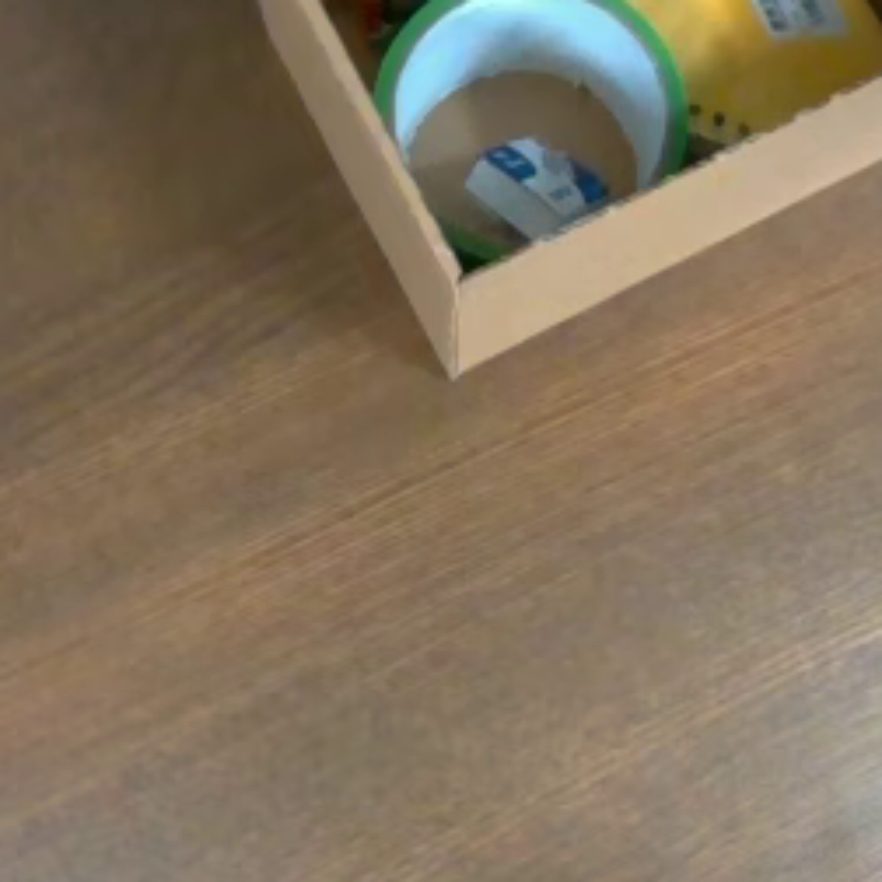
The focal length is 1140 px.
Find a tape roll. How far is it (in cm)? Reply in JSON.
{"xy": [516, 22], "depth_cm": 34.4}
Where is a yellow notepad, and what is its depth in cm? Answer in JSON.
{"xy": [757, 8], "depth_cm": 36.0}
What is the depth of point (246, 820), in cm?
34.0
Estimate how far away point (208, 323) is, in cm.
36.3
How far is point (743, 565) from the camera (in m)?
0.353
